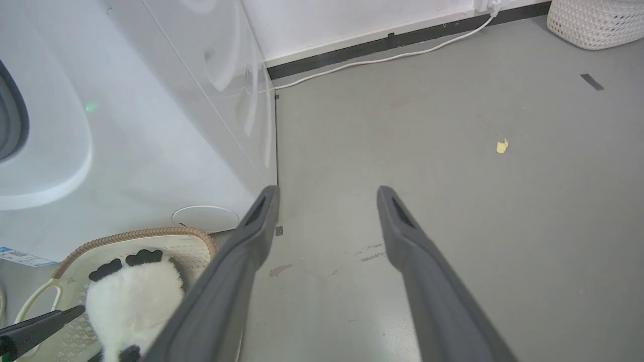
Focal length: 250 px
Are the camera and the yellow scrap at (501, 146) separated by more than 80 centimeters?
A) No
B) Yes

A

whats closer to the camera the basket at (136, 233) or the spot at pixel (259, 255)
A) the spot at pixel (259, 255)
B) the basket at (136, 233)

A

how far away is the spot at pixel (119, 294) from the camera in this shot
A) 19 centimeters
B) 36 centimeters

B

